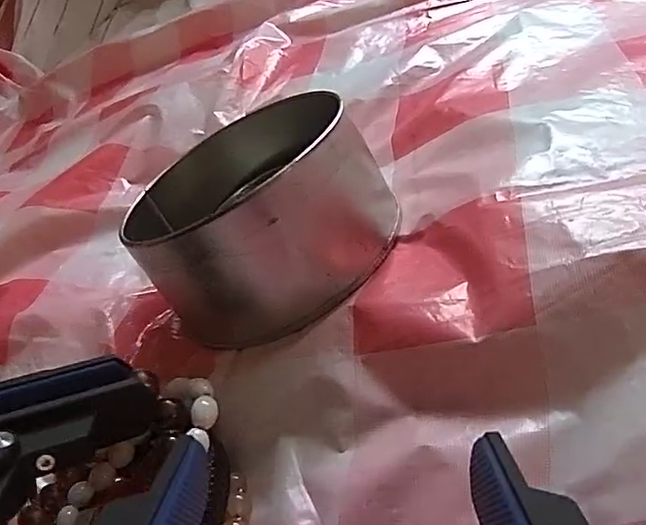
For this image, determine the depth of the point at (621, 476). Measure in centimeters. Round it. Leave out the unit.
11
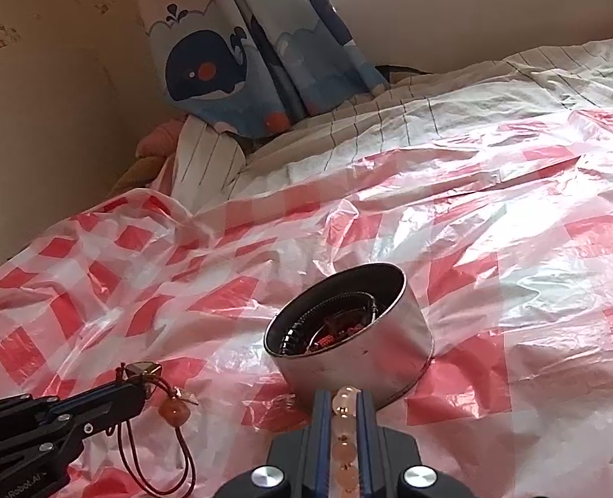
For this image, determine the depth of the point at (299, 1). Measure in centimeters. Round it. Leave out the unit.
90
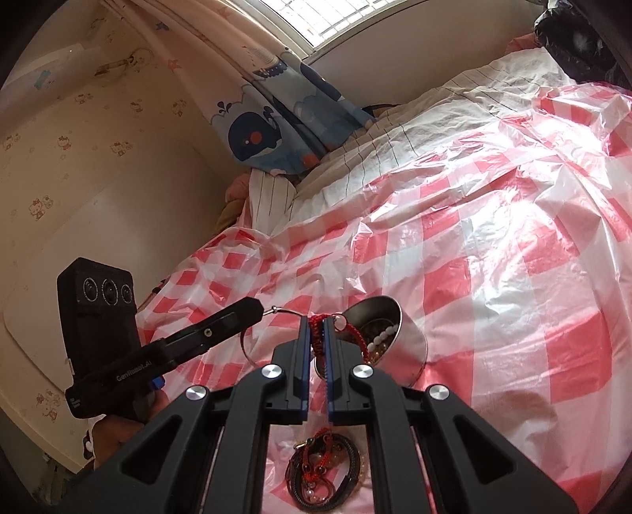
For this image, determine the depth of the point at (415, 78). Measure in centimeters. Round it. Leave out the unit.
69
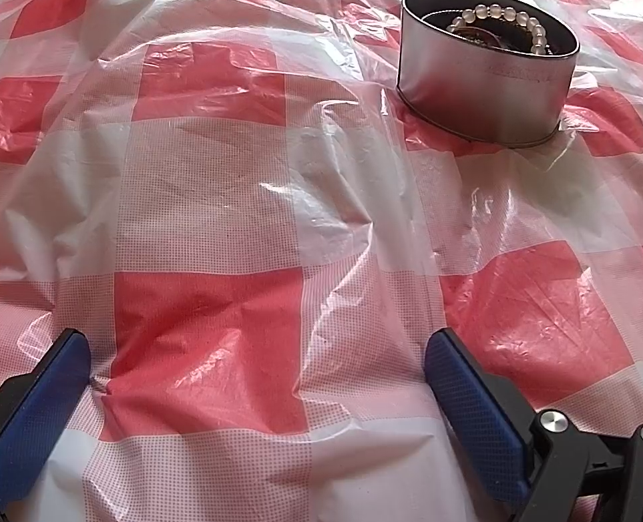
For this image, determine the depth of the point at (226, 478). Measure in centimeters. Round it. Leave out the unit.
8
